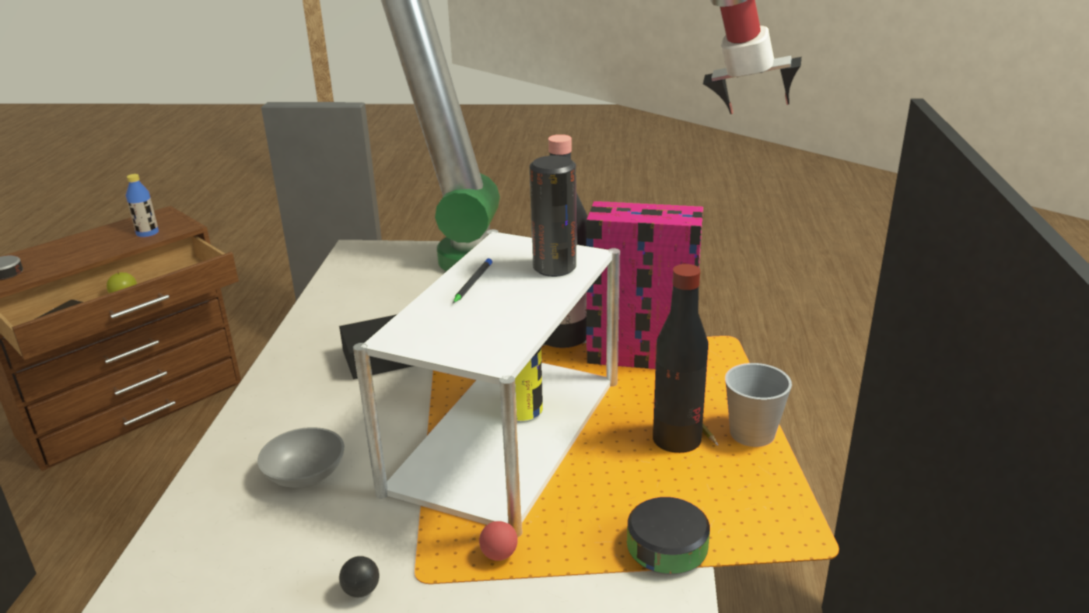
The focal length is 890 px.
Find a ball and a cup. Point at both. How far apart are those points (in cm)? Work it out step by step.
Ball: at (358, 576), depth ≈ 87.0 cm
Cup: at (752, 411), depth ≈ 104.9 cm
Offset across the image ≈ 44.7 cm
Depth offset = 104.9 - 87.0 = 17.9 cm
Total distance = √(offset across the image² + depth offset²) = √(44.7² + 17.9²) = 48.2 cm
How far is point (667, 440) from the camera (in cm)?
107.1
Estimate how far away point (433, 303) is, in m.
1.006
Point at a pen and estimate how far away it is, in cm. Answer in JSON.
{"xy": [472, 280], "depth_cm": 103.7}
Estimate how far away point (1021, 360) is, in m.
1.023
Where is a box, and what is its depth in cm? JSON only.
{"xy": [640, 274], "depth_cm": 117.1}
